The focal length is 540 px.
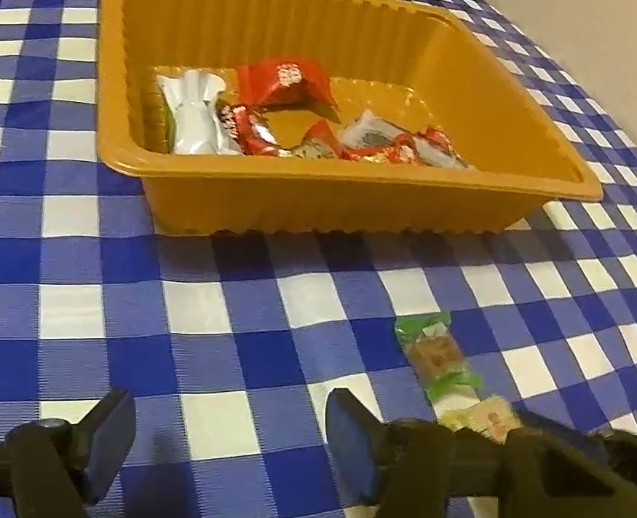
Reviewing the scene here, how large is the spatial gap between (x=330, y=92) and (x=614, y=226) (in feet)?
0.834

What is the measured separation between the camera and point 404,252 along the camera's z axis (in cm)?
29.6

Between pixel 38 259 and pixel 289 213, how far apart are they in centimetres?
11.9

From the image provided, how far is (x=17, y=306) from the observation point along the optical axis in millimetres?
201

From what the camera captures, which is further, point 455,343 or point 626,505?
point 455,343

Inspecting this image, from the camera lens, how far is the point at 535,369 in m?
0.271

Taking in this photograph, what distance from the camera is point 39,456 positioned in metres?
0.077

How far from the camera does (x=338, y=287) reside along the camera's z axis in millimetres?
264

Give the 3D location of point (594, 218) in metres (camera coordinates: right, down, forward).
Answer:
(0.223, -0.032, 0.396)

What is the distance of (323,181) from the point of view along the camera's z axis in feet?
0.768

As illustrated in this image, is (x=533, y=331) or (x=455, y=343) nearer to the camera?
(x=455, y=343)

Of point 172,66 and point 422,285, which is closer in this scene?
point 422,285

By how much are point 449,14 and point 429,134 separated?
0.130 metres

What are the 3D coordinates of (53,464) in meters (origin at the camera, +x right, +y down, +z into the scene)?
(-0.041, 0.033, 0.075)

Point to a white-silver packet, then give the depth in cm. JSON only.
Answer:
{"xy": [195, 111], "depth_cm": 28.4}

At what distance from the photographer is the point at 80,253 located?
0.758ft

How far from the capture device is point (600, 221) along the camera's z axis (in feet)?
1.303

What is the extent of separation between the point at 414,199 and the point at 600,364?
154 mm
